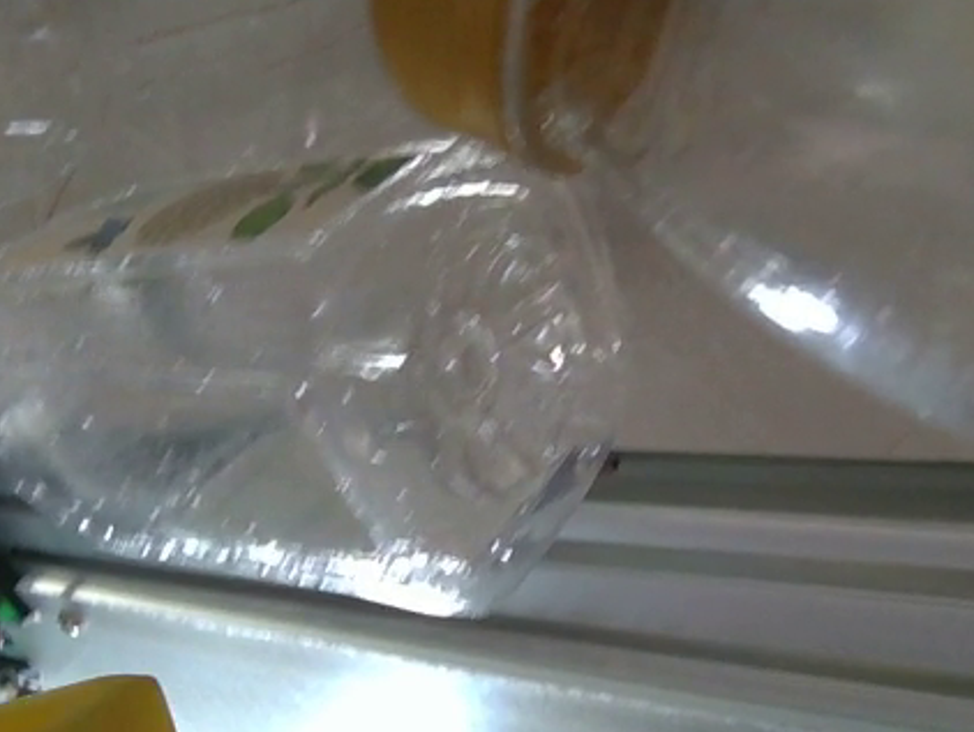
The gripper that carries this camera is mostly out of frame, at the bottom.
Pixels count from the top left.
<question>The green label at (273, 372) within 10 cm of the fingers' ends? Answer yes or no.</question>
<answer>yes</answer>
